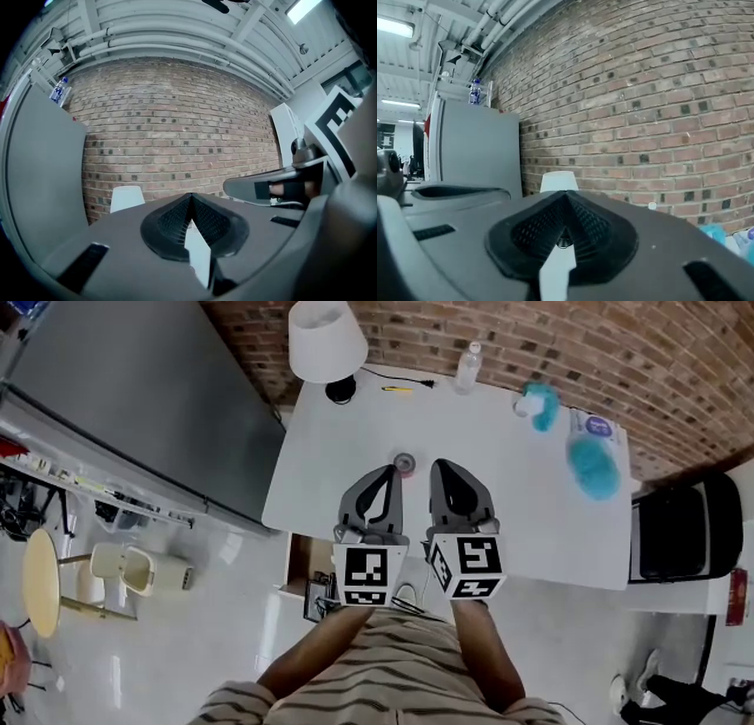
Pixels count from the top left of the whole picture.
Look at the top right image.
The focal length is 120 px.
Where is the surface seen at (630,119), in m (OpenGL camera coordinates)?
(0.287, 0.128, -0.499)

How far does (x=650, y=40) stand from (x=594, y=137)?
560 millimetres

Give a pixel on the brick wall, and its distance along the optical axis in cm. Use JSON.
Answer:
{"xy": [678, 89], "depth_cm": 36.4}

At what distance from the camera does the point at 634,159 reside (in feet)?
1.660

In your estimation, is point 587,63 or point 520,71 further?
point 520,71

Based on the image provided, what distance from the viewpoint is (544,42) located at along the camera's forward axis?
776 millimetres

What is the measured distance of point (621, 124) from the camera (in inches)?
20.65

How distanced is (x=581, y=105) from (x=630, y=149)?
33.7 cm

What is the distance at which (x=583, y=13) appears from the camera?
554 millimetres

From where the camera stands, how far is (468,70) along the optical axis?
4.813 ft

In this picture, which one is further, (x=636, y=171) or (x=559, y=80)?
(x=559, y=80)

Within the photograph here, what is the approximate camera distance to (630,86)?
18.82 inches

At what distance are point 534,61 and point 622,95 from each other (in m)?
0.783

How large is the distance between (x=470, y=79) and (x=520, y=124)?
5.714 ft

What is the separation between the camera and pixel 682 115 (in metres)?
0.372

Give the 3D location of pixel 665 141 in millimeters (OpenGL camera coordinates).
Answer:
(401, 23, -424)

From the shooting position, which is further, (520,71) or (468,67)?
(468,67)

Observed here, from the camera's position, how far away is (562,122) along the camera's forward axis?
715 millimetres
